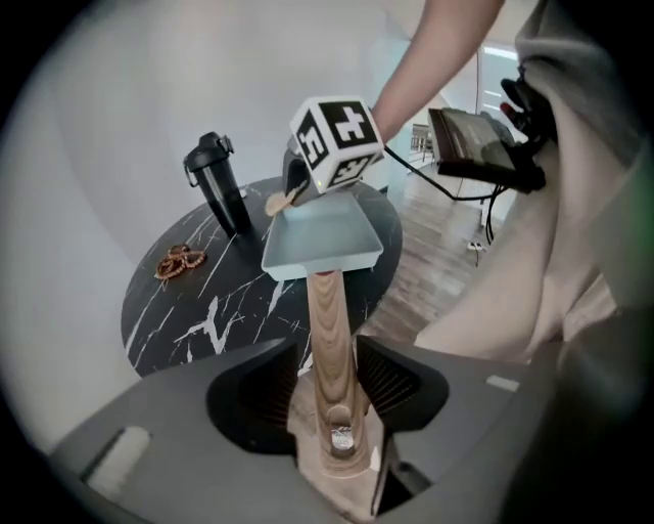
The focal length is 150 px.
Q: Need the farther of the pale teal pan located at (x=325, y=241) and the wood-grain handle located at (x=329, y=339) from the camera.
A: the pale teal pan
Q: Between the spot at (x=296, y=333) and the spot at (x=401, y=211), which is further from where the shot was taken?
A: the spot at (x=401, y=211)
Q: What depth would a depth sensor at the camera report for the spot at (x=267, y=186)? A rough figure will do.
A: around 55 cm
Q: The spot at (x=414, y=219) closer than the spot at (x=288, y=168)? Answer yes or no.
A: no
Q: Please give distance of the pale teal pan located at (x=325, y=241) from the wood-grain handle located at (x=329, y=339). A rough figure will do.
A: around 19 cm
Q: So how far away from us is the spot at (x=382, y=331) in this picture? A rough figure will do.
A: around 81 cm
